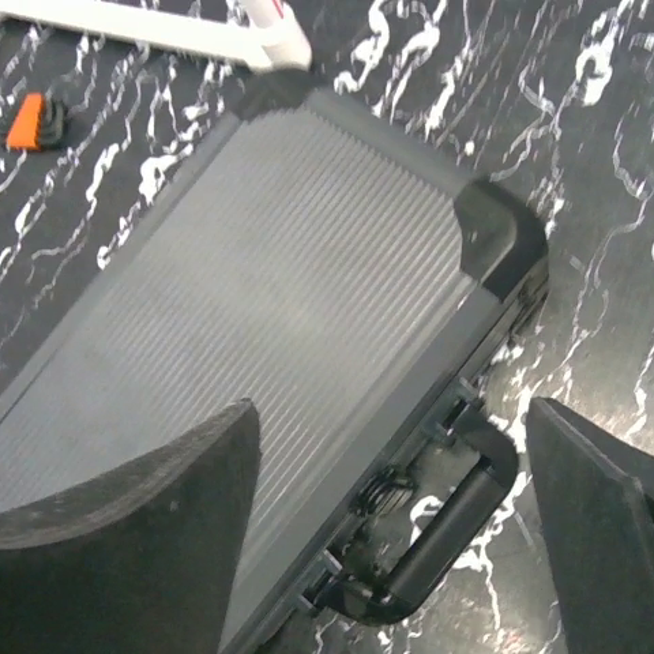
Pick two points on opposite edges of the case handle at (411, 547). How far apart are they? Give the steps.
True size ≈ 13.6 cm
Edge pixels: (354, 619), (503, 433)
Size in pixels = √((503 − 354)² + (619 − 433)²) = 238 px
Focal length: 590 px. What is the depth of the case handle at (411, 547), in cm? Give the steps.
Distance from the camera = focal length × true size / size in pixels = 590 × 13.6 / 238 = 33.7 cm
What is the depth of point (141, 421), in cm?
31.9
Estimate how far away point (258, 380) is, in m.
0.307
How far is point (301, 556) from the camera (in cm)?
29.8
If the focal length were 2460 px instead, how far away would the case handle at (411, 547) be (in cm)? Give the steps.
Distance from the camera = focal length × true size / size in pixels = 2460 × 13.6 / 238 = 140.6 cm
